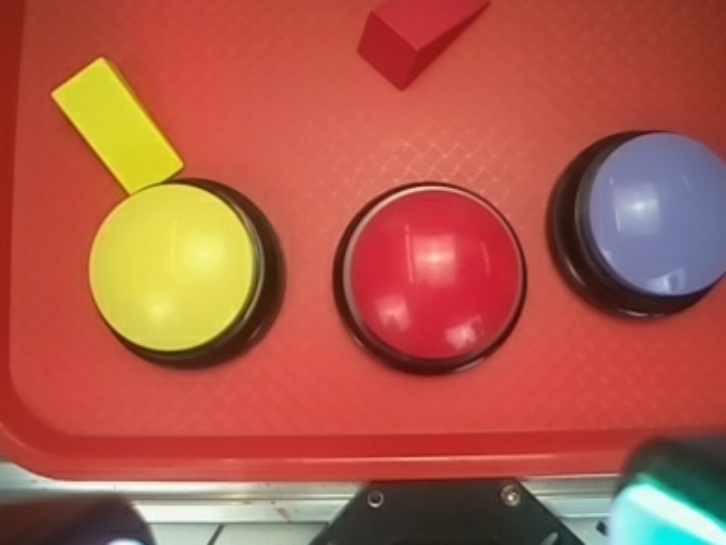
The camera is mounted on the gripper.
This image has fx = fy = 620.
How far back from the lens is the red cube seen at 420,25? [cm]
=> About 29.4 cm
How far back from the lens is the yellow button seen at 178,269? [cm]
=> About 25.7 cm
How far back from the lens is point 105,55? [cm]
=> About 31.3 cm
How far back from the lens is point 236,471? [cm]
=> About 27.0 cm
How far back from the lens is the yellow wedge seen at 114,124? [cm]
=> About 28.8 cm
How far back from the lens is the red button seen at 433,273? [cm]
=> About 25.5 cm
